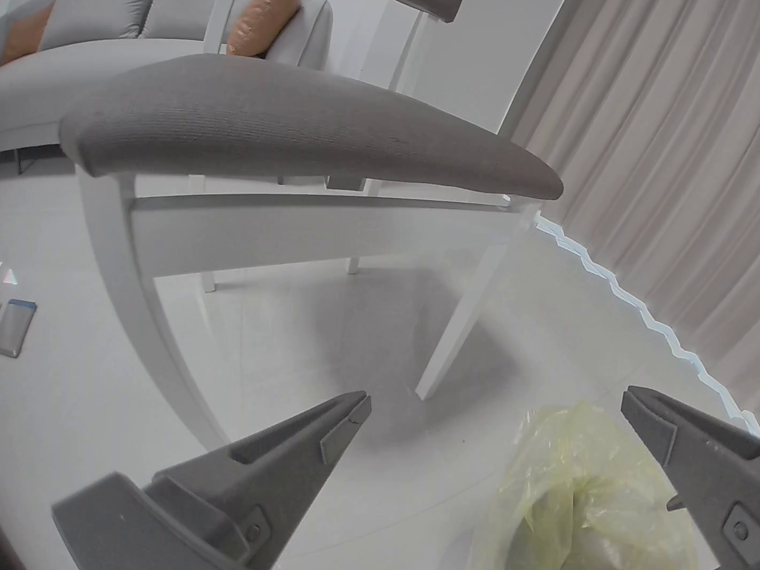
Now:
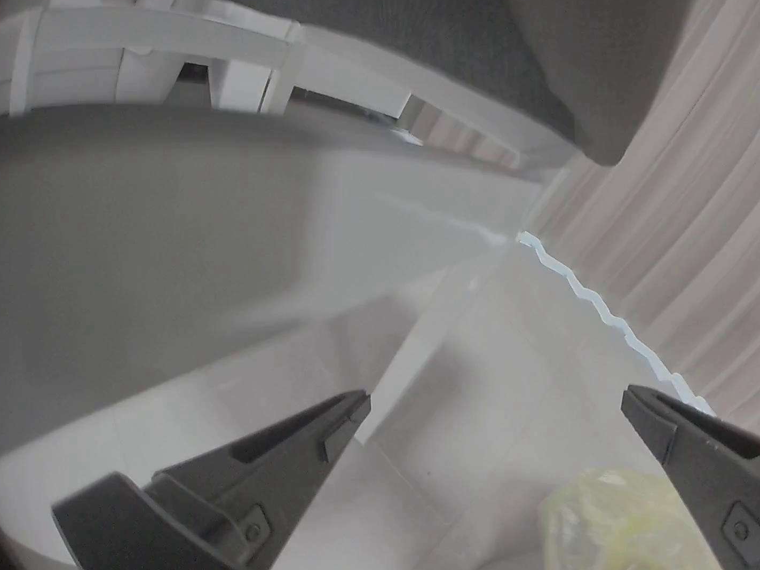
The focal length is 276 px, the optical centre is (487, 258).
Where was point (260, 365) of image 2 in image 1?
[358, 335]
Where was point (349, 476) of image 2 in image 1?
[404, 420]
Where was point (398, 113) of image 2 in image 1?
hidden
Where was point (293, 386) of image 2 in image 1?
[379, 352]
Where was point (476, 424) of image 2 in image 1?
[516, 411]
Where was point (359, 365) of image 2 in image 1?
[430, 348]
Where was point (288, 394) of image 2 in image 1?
[374, 357]
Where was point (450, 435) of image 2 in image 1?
[492, 413]
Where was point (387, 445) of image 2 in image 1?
[439, 406]
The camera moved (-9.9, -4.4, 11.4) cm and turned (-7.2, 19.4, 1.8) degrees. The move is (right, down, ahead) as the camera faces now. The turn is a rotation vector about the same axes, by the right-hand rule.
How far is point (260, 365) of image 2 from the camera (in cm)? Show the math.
Same point in image 1: (358, 335)
Lens distortion: too large to triangulate
Depth by eye: about 31.2 cm
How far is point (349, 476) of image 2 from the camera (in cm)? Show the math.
Same point in image 1: (404, 420)
Lens distortion: too large to triangulate
Depth by eye: about 27.4 cm
